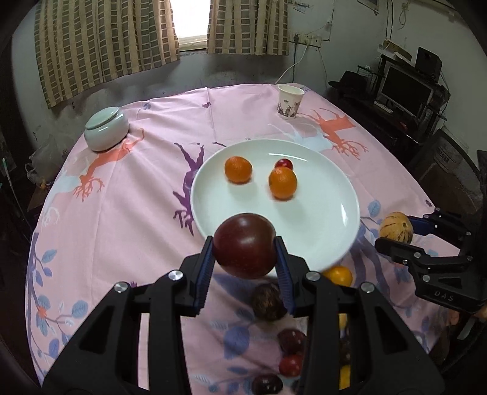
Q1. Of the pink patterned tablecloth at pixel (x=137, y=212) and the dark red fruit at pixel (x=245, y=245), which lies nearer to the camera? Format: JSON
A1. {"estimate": "dark red fruit"}

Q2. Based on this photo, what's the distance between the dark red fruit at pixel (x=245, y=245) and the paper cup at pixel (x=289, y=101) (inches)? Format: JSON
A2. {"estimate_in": 17.2}

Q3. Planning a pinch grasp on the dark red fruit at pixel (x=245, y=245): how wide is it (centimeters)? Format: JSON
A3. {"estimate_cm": 3.6}

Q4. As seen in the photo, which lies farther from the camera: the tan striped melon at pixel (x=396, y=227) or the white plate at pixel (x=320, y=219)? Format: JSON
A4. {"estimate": "white plate"}

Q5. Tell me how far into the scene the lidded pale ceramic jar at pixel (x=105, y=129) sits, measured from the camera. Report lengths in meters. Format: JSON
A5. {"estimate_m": 0.354}

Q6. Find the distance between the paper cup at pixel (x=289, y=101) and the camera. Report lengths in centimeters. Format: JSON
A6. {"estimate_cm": 43.0}

